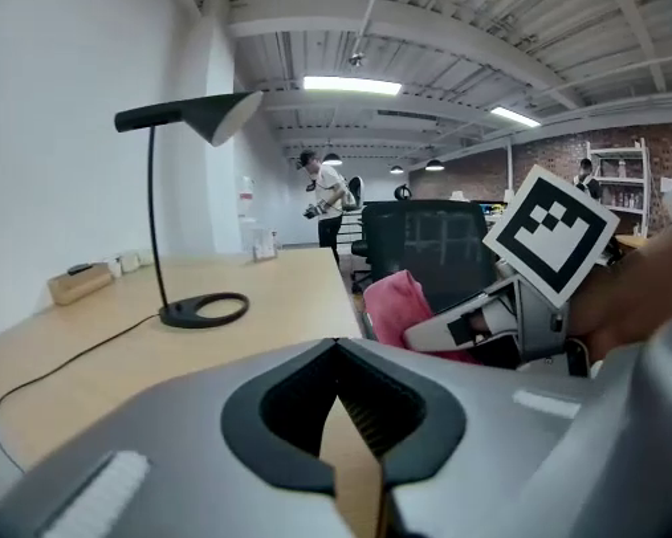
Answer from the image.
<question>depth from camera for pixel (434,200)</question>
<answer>2.2 feet.</answer>
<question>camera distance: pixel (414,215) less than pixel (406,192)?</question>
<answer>Yes.</answer>
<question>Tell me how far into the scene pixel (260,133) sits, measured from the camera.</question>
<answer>9.4 feet.</answer>
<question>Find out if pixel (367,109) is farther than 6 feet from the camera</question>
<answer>Yes.</answer>
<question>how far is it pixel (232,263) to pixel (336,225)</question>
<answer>4.8 feet.</answer>
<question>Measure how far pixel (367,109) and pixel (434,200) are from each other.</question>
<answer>12.3 feet.</answer>
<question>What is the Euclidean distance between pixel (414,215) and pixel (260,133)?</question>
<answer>11.4 feet.</answer>
